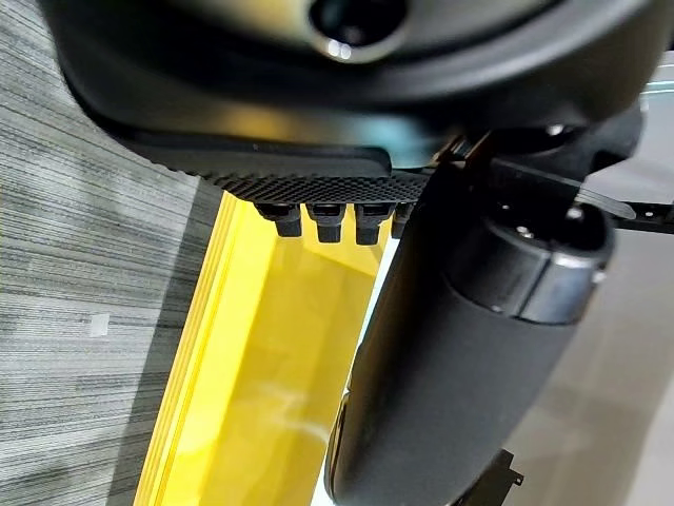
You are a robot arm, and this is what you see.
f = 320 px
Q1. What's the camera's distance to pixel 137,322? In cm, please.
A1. 61.4 centimetres

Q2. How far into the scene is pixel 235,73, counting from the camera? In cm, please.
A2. 4.6 centimetres

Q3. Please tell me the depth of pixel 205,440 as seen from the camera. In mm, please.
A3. 554 millimetres

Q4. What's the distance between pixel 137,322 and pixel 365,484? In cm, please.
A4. 67.6 centimetres

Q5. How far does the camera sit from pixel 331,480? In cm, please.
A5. 9.8 centimetres

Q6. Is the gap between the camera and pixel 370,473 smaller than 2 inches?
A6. no

